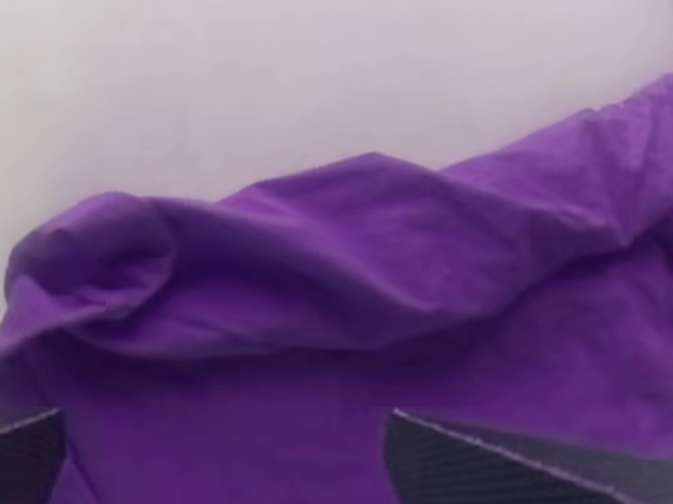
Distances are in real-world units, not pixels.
Q: how far between the point at (x=225, y=161) and the point at (x=174, y=448)
Tell me briefly.
A: 4.9 inches or so.
Q: Give me the direct distance from the point at (x=510, y=20) to the point at (x=38, y=445). Tell me briefly.
A: About 15.1 inches, straight-line.
Q: Compare the depth of the point at (x=404, y=55) and the point at (x=510, y=20). Which is farther? Answer in a sentence.
A: It would be the point at (x=510, y=20).
Q: Could you figure out which of the point at (x=422, y=33) and the point at (x=174, y=448) is farther away? Tell me briefly.
A: Probably the point at (x=422, y=33).
Q: What's the depth of the point at (x=38, y=445) in this frame? Tell me briefly.
A: Around 3.4 inches.
Q: Range to the point at (x=19, y=212)? Tell me briefly.
A: Roughly 8.1 inches from the viewpoint.
